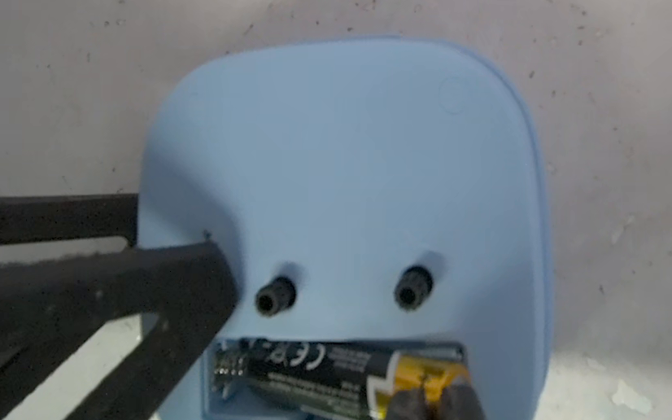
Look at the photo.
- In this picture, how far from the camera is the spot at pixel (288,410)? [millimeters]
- around 129 mm
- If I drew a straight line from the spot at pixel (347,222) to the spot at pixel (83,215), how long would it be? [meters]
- around 0.072 m
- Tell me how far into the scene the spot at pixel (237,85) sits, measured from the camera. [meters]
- around 0.122 m
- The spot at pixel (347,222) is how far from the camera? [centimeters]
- around 11.7 cm
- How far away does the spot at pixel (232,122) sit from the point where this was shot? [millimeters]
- around 123 mm
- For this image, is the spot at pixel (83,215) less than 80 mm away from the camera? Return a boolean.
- false
